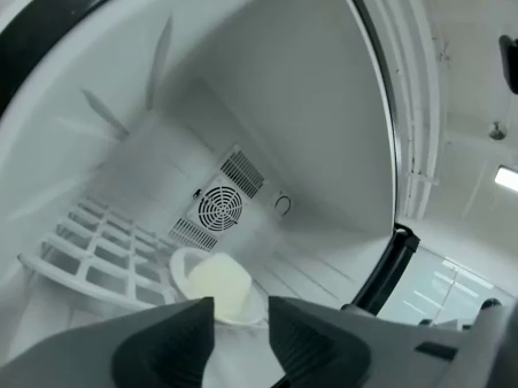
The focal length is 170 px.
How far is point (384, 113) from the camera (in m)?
0.110
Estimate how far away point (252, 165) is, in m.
0.301
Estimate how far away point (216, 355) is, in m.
0.291
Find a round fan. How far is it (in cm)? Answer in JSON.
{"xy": [222, 204], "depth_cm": 28.6}
